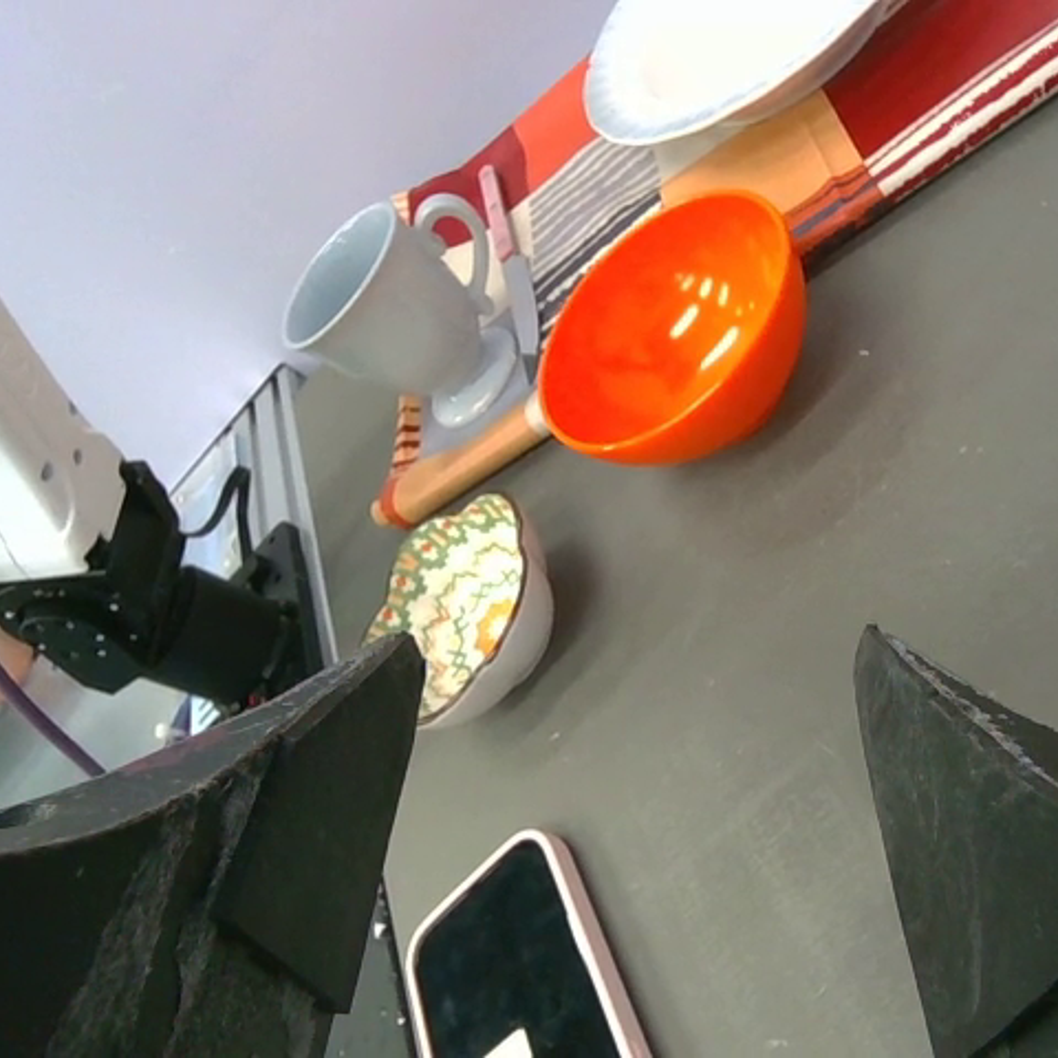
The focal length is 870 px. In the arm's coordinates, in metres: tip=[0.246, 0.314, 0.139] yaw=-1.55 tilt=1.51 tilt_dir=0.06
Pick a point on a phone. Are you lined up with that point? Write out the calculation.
Phone: at (512, 970)
Going straight down, the gripper lands at: (917, 832)
Gap right in the image ≈ -0.138 m
Gap up in the image ≈ -0.022 m
Image right, in the arm's axes = (cos(yaw), sin(yaw)) = (cos(-1.55), sin(-1.55)) = (0.021, -1.000)
Image up, in the arm's axes = (-sin(yaw), cos(yaw)) = (1.000, 0.021)
Move = gap right × image right + gap up × image up = -0.138 × (0.021, -1.000) + (-0.022) × (1.000, 0.021) = (-0.025, 0.138) m
Target = tip + move = (0.246, 0.314) + (-0.025, 0.138) = (0.221, 0.452) m
Length of the move = √((-0.025)² + 0.138²) = 0.140 m
Lined up (within 0.02 m)? 0.140 ≥ 0.02, so no
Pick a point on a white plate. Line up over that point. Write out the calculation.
White plate: at (677, 67)
Going straight down, the gripper lands at: (917, 832)
Gap right in the image ≈ -0.043 m
Gap up in the image ≈ 0.399 m
Image right, in the arm's axes = (cos(yaw), sin(yaw)) = (cos(-1.55), sin(-1.55)) = (0.021, -1.000)
Image up, in the arm's axes = (-sin(yaw), cos(yaw)) = (1.000, 0.021)
Move = gap right × image right + gap up × image up = -0.043 × (0.021, -1.000) + 0.399 × (1.000, 0.021) = (0.398, 0.051) m
Target = tip + move = (0.246, 0.314) + (0.398, 0.051) = (0.644, 0.365) m
Length of the move = √(0.398² + 0.051²) = 0.401 m
Already lined up (within 0.02 m)? 0.401 ≥ 0.02, so no
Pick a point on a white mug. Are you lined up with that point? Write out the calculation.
White mug: at (380, 307)
Going straight down, the gripper lands at: (917, 832)
Gap right in the image ≈ -0.178 m
Gap up in the image ≈ 0.249 m
Image right, in the arm's axes = (cos(yaw), sin(yaw)) = (cos(-1.55), sin(-1.55)) = (0.021, -1.000)
Image up, in the arm's axes = (-sin(yaw), cos(yaw)) = (1.000, 0.021)
Move = gap right × image right + gap up × image up = -0.178 × (0.021, -1.000) + 0.249 × (1.000, 0.021) = (0.245, 0.183) m
Target = tip + move = (0.246, 0.314) + (0.245, 0.183) = (0.491, 0.497) m
Length of the move = √(0.245² + 0.183²) = 0.306 m
Lined up (within 0.02 m)? 0.306 ≥ 0.02, so no
